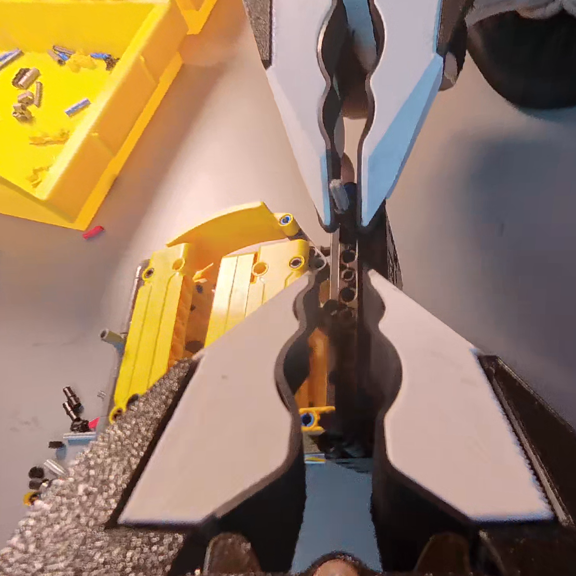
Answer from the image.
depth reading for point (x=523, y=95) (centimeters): 27
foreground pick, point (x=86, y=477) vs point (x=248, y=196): point (x=86, y=477)
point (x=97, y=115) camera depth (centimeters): 34
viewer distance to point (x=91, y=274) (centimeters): 34
